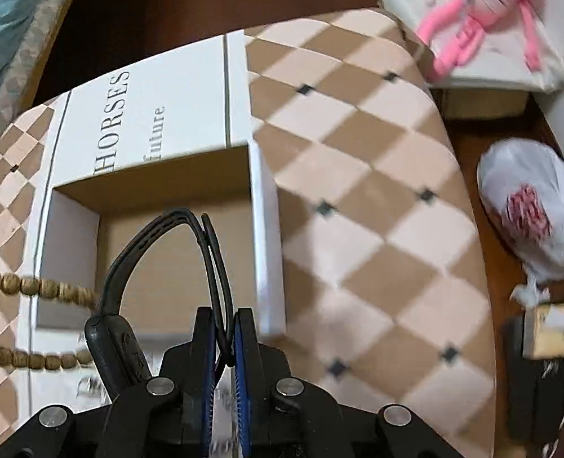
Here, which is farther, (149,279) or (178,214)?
(149,279)

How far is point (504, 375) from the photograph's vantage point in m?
0.559

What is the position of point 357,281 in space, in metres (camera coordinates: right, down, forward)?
(0.056, 0.038, 0.249)

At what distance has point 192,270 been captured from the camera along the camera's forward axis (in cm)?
27.2

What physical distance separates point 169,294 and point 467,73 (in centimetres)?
65.2

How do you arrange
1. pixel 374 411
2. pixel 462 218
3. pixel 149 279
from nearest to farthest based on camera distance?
1. pixel 374 411
2. pixel 462 218
3. pixel 149 279

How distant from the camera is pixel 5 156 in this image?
0.376m

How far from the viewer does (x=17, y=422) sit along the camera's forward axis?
0.250 m

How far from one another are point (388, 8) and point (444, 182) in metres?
0.663

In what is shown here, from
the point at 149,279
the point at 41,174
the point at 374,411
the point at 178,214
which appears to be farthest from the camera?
the point at 41,174

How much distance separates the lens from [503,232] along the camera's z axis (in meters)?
0.590

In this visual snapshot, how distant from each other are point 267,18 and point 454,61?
67.0cm

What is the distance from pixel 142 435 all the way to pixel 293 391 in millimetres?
37

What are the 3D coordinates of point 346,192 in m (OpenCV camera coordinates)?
(0.051, -0.028, 0.271)

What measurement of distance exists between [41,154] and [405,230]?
0.421m

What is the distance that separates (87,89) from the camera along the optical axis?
376 mm

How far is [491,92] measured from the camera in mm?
586

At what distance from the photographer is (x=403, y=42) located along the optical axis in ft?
1.030

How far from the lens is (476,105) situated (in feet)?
2.047

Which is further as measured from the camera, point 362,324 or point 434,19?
point 434,19

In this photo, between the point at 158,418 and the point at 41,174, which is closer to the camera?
the point at 158,418

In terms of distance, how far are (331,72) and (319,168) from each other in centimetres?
10.6

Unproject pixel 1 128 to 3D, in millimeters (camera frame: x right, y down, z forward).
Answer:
(-496, -188, 457)
